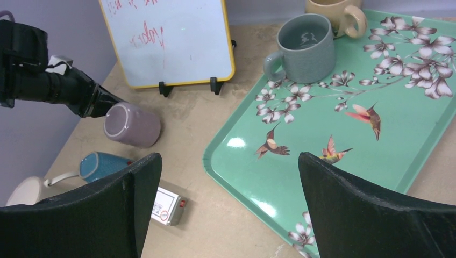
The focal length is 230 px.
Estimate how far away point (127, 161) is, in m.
0.498
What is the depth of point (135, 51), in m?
0.581
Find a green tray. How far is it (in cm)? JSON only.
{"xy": [409, 93], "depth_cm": 37.3}
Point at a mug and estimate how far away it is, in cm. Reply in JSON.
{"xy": [306, 53], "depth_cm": 38.6}
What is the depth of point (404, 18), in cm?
42.2
